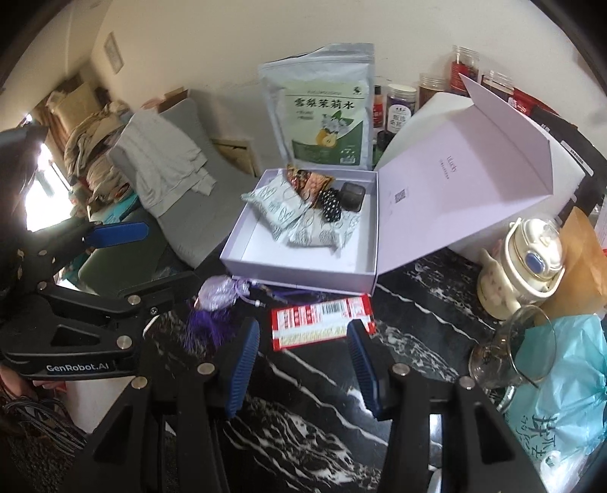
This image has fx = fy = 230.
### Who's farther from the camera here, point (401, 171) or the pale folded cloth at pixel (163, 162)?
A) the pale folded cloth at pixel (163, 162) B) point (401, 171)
A

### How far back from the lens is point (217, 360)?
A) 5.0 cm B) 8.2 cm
B

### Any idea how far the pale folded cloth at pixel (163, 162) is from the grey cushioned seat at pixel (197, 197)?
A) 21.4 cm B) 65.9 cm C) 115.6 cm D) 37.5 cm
A

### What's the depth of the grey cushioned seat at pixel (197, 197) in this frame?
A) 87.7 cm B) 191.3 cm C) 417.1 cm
A

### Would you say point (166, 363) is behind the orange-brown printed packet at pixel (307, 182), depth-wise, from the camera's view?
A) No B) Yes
A

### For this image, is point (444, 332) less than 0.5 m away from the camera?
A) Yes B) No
A

